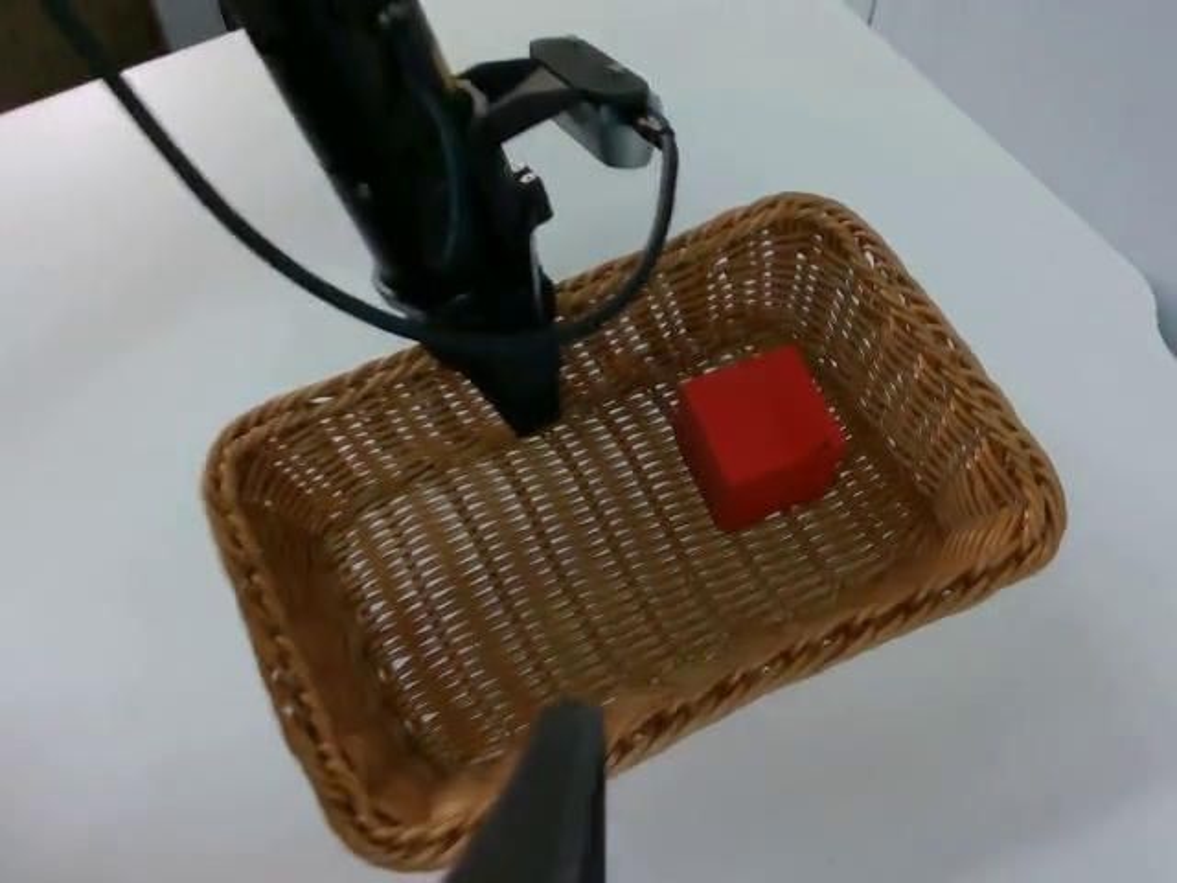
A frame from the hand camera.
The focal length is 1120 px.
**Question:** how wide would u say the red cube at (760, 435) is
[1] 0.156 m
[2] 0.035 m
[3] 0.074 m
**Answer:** 3

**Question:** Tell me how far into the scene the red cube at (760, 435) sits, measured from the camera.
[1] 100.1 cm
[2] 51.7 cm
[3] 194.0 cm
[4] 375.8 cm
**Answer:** 2

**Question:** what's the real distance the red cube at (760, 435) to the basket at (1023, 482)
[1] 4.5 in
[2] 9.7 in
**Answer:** 1

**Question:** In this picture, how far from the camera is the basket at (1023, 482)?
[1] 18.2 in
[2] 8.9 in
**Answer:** 1

